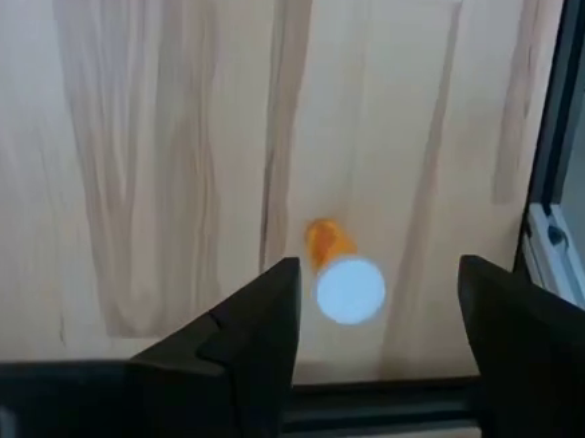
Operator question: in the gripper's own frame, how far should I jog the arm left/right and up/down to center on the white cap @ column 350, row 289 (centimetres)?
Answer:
0.7 cm to the left, 3.4 cm down
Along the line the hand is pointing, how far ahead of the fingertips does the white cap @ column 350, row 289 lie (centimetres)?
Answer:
4.9 cm
